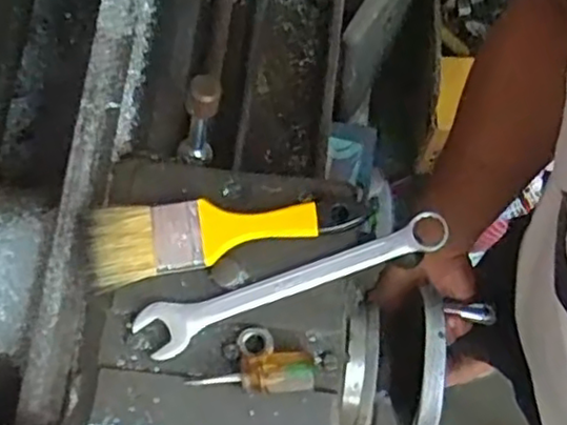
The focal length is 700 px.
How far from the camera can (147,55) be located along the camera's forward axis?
577 millimetres

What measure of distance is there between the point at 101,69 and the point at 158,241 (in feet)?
0.573

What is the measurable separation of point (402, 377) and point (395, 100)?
850 mm

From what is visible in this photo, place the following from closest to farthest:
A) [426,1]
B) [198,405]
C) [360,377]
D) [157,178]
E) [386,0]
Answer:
[198,405] < [157,178] < [360,377] < [386,0] < [426,1]

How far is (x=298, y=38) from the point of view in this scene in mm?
874

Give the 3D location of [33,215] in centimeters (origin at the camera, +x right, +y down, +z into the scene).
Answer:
(-21.5, 0.2, 60.7)

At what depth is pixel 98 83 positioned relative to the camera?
0.570 m

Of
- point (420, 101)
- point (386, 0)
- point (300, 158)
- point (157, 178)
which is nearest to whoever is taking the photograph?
point (157, 178)

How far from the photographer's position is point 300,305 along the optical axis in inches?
19.06

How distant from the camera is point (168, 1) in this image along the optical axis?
59.2 cm

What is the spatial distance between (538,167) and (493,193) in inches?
1.62

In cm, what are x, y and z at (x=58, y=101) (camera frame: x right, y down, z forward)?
(-31.3, -15.4, 98.1)

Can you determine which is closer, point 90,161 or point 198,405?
point 198,405

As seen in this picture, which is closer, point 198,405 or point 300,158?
point 198,405

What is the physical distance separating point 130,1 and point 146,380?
308mm

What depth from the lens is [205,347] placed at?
1.570ft

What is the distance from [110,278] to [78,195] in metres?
0.103

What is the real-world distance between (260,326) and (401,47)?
3.116 feet

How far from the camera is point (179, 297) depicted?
48.3 centimetres

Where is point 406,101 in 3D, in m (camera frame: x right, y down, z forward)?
(0.248, -0.223, 1.392)

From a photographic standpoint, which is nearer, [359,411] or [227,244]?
[227,244]

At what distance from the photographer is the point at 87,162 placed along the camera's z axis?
1.807ft

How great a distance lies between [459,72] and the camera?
1.265m
